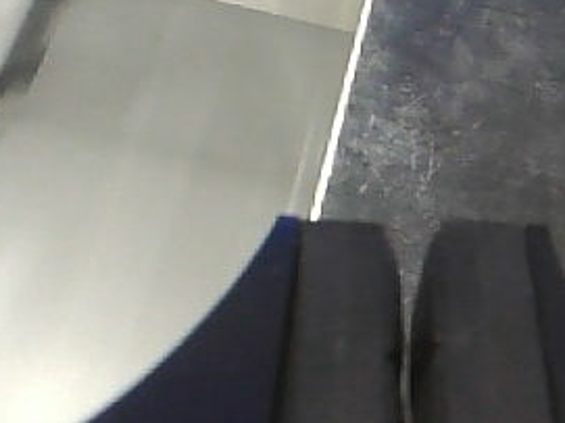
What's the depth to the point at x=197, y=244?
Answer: 119.6 centimeters.
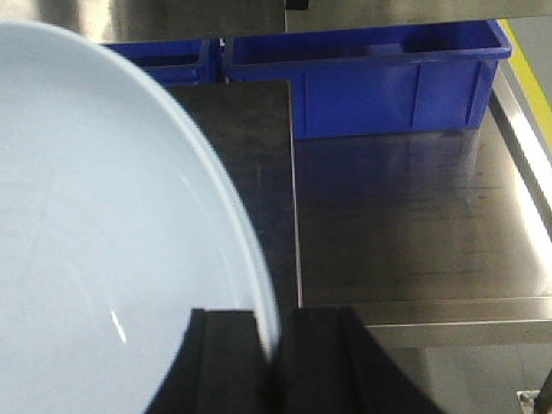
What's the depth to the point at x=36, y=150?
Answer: 18.4 centimeters.
